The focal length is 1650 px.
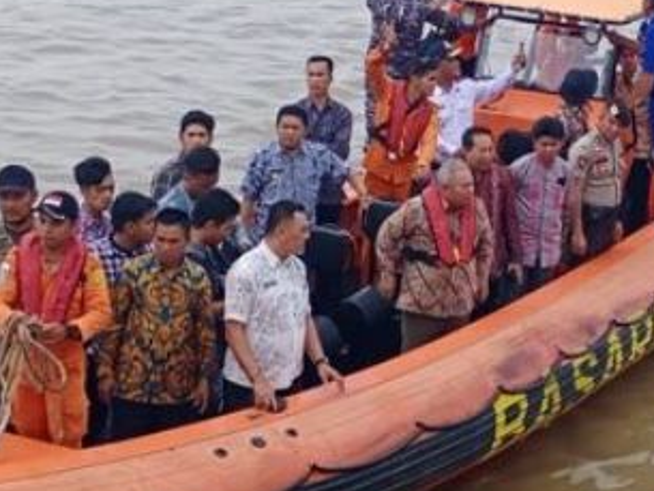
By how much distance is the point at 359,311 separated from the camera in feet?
24.2

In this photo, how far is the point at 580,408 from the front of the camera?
26.9ft

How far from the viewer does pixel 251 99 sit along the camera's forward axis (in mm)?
13726

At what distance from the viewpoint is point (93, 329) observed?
19.0 feet

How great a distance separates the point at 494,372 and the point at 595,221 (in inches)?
60.7

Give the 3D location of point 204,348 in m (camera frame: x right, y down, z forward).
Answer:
(-0.45, 0.38, 6.17)

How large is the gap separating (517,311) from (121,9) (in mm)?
9459

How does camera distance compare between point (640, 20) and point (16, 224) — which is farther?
point (640, 20)

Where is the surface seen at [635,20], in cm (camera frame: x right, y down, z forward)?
(170, -125, 900)

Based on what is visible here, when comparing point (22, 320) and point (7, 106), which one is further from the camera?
point (7, 106)

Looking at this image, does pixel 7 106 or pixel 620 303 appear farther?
pixel 7 106

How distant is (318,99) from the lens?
7911 millimetres

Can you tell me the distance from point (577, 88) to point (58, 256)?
125 inches

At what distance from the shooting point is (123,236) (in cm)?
611

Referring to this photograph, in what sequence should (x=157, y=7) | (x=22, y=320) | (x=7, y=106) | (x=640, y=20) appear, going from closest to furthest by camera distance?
(x=22, y=320) → (x=640, y=20) → (x=7, y=106) → (x=157, y=7)

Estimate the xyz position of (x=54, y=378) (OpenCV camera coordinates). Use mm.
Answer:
(-955, 469, 5899)

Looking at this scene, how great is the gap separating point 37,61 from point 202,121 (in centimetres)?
755

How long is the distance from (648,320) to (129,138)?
5.50 meters

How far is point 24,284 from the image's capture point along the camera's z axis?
19.2 ft

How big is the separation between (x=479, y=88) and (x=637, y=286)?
152 centimetres

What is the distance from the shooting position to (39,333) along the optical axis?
18.8 feet

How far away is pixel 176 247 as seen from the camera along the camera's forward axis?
588 cm

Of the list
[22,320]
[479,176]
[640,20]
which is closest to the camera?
[22,320]
